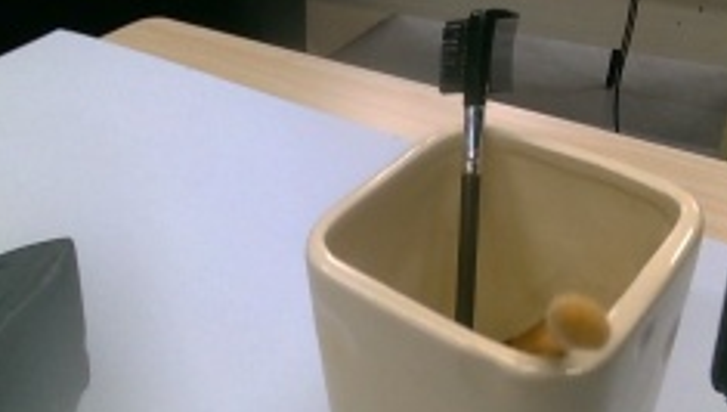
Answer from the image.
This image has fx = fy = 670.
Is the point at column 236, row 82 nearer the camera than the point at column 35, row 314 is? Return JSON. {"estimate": false}
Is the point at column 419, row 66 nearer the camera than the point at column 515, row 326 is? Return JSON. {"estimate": false}
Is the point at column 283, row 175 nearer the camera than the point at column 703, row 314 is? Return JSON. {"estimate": false}
